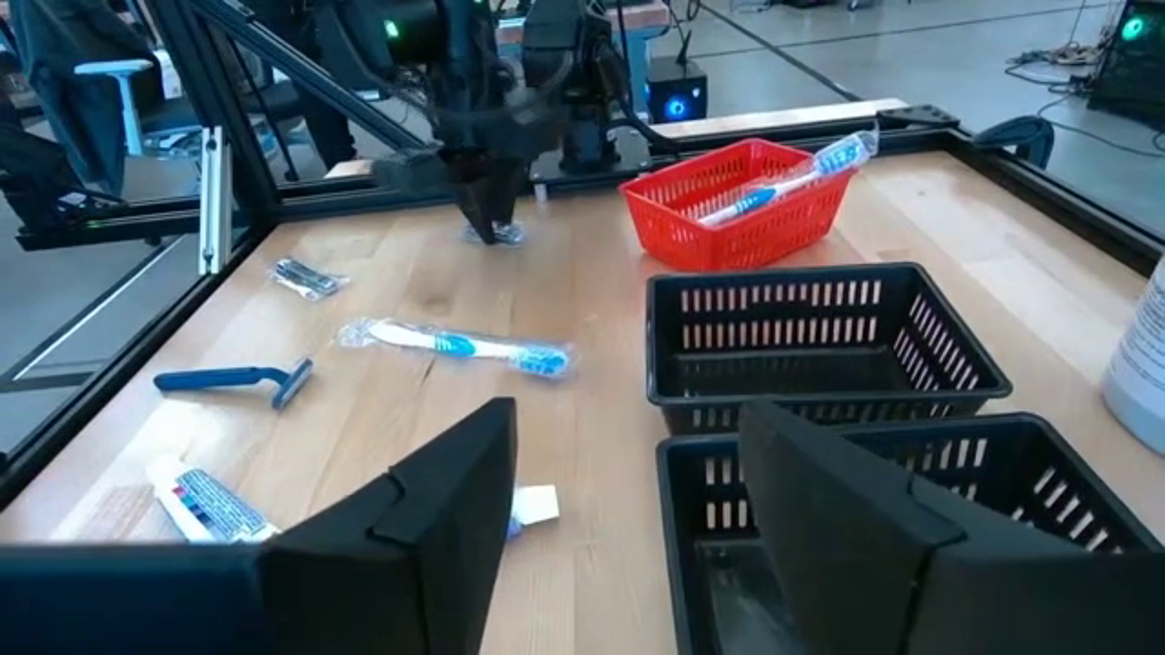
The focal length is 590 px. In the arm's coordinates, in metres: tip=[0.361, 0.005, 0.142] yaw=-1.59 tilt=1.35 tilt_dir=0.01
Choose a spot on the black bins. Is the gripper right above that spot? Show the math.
Black bins: pixel (820, 346)
Spot straight below the gripper: below the image
Gap right in the image ≈ 0.117 m
Gap up in the image ≈ 0.214 m
Image right, in the arm's axes = (cos(yaw), sin(yaw)) = (cos(-1.59), sin(-1.59)) = (-0.019, -1.000)
Image up, in the arm's axes = (-sin(yaw), cos(yaw)) = (1.000, -0.019)
Move = gap right × image right + gap up × image up = 0.117 × (-0.019, -1.000) + 0.214 × (1.000, -0.019) = (0.212, -0.121) m
Goal = tip + move = (0.361, 0.005) + (0.212, -0.121) = (0.573, -0.116) m
Length of the move = √(0.212² + (-0.121)²) = 0.244 m
Lined up (within 0.02 m)? 0.244 ≥ 0.02, so no
